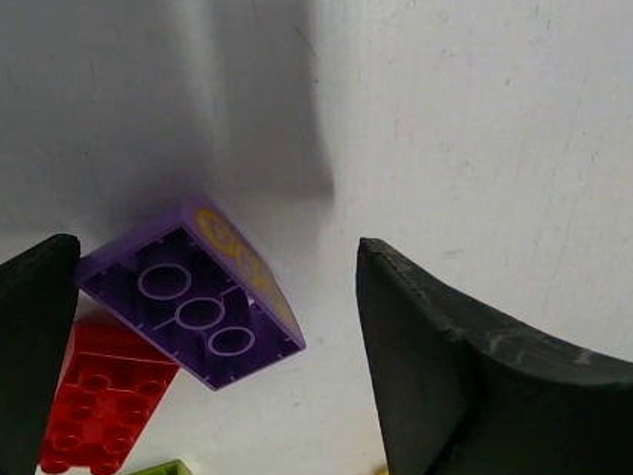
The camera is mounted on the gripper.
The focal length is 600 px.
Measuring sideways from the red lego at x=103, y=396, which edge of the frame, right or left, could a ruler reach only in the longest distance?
Right
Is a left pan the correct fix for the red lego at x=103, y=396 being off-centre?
Yes
